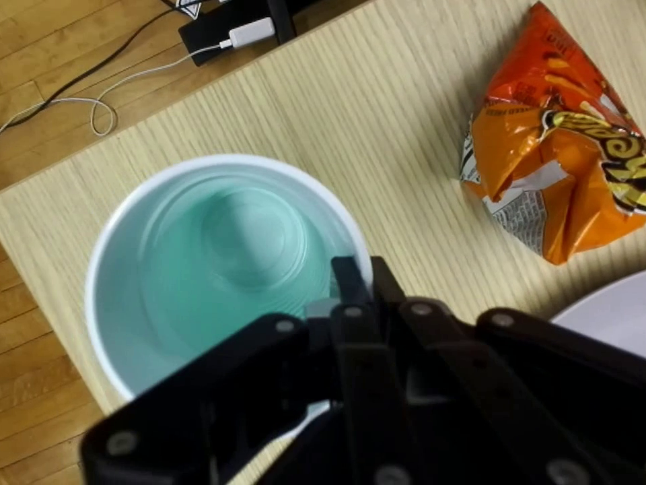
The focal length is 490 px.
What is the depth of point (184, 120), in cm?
26.0
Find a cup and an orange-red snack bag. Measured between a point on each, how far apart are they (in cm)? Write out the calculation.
Cup: at (157, 269), depth ~ 19.3 cm
Orange-red snack bag: at (569, 154), depth ~ 21.0 cm
Difference across the image ~ 17.8 cm
Depth difference = 21.0 - 19.3 = 1.7 cm
Distance = sqrt(difference across the image**2 + depth difference**2) = sqrt(17.8**2 + 1.7**2) = 17.9 cm
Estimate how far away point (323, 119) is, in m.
0.260
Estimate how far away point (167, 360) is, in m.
0.183
